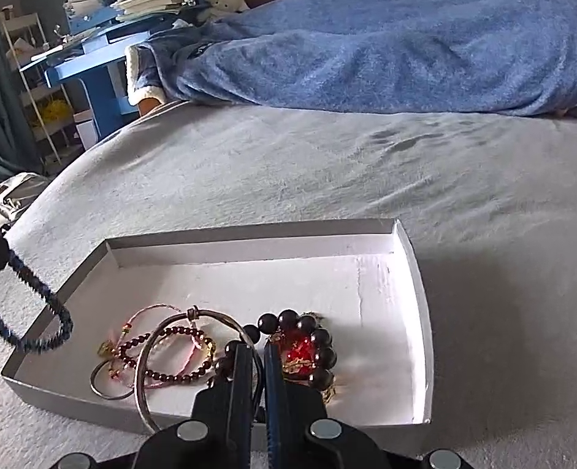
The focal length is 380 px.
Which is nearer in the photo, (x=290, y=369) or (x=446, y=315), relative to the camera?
(x=290, y=369)

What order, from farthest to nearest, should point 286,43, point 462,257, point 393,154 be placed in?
point 286,43
point 393,154
point 462,257

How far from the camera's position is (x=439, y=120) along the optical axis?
69.2cm

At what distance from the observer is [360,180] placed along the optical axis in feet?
1.544

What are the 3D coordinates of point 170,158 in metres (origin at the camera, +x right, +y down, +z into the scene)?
(-0.215, -0.144, 0.666)

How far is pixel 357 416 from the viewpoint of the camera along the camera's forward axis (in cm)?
19.9

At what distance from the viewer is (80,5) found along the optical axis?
140.5cm

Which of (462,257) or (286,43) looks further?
(286,43)

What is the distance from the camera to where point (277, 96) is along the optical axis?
903 mm

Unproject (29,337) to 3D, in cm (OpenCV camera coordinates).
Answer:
(-20.8, 8.0, 24.4)

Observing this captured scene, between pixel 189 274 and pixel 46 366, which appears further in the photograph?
pixel 189 274

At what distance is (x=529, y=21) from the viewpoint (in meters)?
0.649

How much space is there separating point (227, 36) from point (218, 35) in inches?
1.29

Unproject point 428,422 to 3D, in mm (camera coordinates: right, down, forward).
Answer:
(68, 86, 154)

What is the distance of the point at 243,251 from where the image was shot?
34.2 cm

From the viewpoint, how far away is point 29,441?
194mm

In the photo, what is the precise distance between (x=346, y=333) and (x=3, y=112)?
2.141 metres

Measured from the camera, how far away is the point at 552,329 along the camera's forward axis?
22.6cm

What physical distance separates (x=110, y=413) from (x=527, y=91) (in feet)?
2.933

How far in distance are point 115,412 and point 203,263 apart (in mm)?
186

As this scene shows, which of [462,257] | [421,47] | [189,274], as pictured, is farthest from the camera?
[421,47]

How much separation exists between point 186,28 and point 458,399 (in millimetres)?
1270

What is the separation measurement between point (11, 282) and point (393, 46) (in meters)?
0.879
